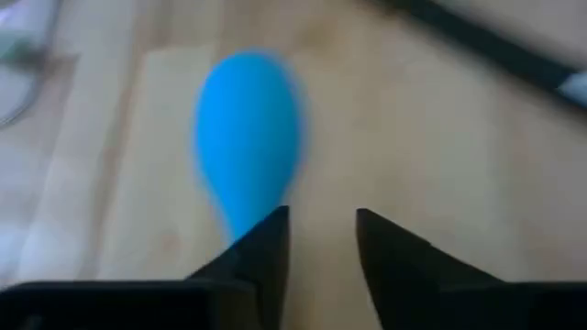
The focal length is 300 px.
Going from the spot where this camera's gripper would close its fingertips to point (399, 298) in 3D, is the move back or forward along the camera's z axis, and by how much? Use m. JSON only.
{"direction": "back", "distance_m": 0.038}

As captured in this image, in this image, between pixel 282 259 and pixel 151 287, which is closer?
pixel 151 287

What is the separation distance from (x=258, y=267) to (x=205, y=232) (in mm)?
84

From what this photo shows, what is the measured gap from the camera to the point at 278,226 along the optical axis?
8.8 cm

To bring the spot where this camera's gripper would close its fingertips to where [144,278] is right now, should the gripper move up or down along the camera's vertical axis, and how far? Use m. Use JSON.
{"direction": "down", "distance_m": 0.032}

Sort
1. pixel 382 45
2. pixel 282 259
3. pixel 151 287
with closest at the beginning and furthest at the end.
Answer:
1. pixel 151 287
2. pixel 282 259
3. pixel 382 45

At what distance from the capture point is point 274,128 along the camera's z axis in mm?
151

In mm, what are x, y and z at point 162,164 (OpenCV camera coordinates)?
(-69, -2, 154)

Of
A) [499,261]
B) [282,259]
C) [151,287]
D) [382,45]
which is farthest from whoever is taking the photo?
[382,45]

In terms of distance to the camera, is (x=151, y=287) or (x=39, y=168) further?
(x=39, y=168)

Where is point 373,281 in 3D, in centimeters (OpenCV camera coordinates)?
(2.3, 3.4, 8.8)

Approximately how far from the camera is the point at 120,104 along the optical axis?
0.553 ft

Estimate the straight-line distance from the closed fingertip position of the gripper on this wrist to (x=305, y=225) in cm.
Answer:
2.7

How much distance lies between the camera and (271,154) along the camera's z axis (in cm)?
14.8

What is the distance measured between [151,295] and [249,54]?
152 mm

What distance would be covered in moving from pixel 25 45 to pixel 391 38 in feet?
0.74

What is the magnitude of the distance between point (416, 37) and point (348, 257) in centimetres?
11.8

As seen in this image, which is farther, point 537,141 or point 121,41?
point 121,41

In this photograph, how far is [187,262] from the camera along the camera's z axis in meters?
0.14

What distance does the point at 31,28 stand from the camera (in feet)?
0.64

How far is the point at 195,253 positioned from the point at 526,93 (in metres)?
0.17

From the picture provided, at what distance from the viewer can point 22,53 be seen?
18.6 centimetres

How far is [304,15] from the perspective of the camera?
0.17 meters

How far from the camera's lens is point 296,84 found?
0.513ft

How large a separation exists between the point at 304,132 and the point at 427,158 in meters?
0.06

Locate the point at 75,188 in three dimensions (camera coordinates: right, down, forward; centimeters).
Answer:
(-11.7, 1.1, 15.6)

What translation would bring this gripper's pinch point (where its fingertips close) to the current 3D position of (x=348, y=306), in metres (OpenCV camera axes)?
(0.012, 0.038, 0.013)
